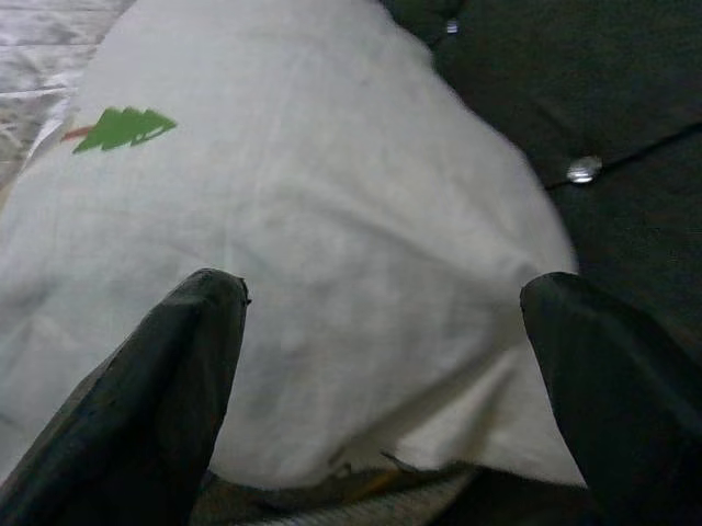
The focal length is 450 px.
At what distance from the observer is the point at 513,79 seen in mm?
366

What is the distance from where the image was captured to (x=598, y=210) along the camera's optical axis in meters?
0.29

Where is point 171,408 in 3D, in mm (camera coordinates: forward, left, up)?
(64, 26, -21)

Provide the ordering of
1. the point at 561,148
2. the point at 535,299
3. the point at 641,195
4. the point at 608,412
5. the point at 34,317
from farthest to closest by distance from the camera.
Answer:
the point at 561,148 → the point at 641,195 → the point at 34,317 → the point at 535,299 → the point at 608,412

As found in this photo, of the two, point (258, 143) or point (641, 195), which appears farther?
point (641, 195)

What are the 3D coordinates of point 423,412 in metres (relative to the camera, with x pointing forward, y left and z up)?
(0.243, -0.038, -0.084)

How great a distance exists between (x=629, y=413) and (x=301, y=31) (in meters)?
0.30

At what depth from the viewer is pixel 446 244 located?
0.731ft

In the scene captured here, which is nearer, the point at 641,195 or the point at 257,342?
the point at 257,342

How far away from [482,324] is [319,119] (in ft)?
0.46

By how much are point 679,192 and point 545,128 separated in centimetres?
11.2

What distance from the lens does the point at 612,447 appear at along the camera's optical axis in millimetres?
72

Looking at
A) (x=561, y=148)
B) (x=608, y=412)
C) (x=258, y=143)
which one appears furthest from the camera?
(x=561, y=148)

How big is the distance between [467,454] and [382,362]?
0.300ft

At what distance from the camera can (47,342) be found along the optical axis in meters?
0.19

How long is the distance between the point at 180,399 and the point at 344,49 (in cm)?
28.8

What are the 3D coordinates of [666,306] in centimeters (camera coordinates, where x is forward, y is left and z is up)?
(24.4, -17.0, -2.6)

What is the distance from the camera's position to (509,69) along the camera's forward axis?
1.223 ft

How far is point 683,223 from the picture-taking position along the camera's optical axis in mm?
239

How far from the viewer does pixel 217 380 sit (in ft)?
0.28

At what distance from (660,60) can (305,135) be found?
20.6 centimetres

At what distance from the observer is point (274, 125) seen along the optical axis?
0.772 feet

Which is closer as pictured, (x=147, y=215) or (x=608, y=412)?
(x=608, y=412)
